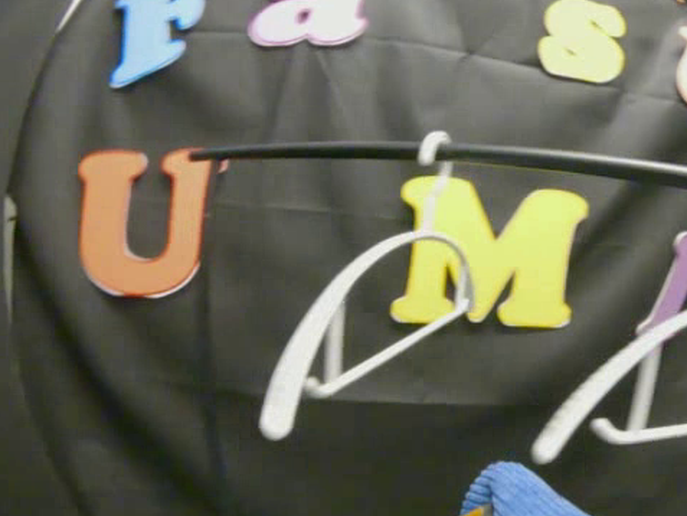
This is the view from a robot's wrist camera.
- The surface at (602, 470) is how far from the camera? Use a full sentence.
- In this image, the depth of the surface at (602, 470) is roughly 754 millimeters.
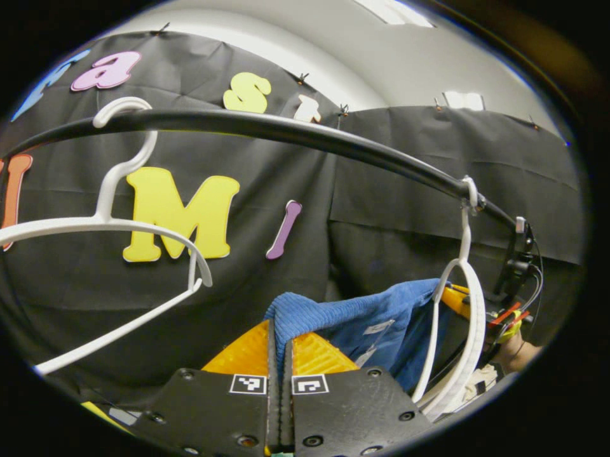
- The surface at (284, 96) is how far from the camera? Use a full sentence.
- In this image, the depth of the surface at (284, 96) is roughly 640 millimeters.
